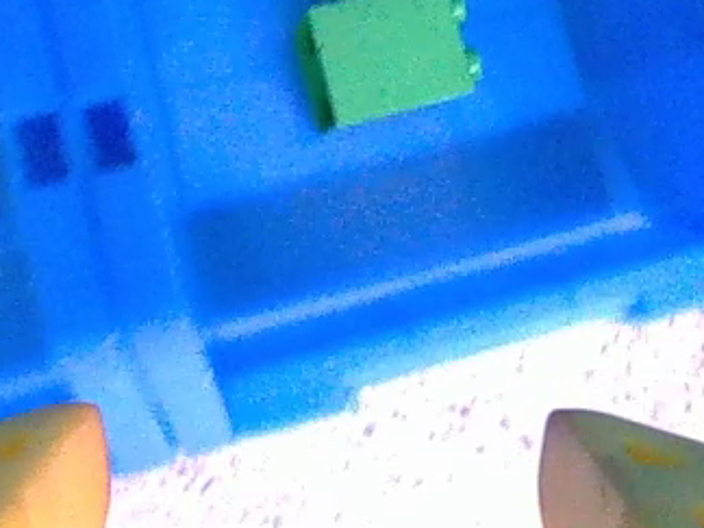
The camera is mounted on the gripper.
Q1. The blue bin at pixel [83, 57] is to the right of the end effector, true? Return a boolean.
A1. False

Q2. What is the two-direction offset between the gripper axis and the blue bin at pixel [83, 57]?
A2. You'd move 3.8cm left and 2.4cm up.

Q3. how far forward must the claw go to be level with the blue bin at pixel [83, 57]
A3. Around 5.7cm forward.

